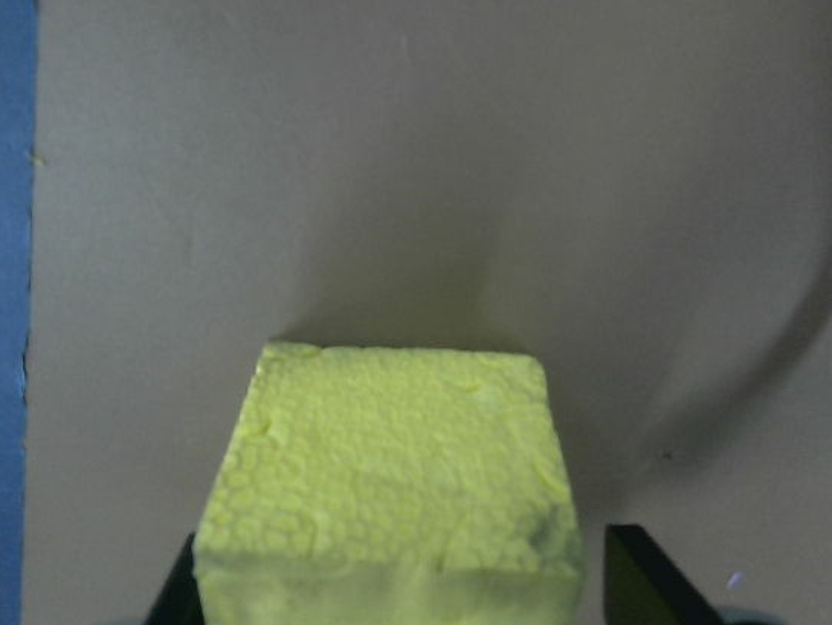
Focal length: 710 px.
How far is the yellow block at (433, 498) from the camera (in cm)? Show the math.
Actual size ≈ 5.9 cm
Opposite edges: (209, 498), (573, 498)
Size in the image = 573 - 209 = 364 px
Distance = focal length · actual size / size in the image = 710 · 5.9 / 364 = 11.5 cm
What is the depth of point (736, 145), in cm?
12.8
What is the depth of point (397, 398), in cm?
13.7
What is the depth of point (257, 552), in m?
0.10
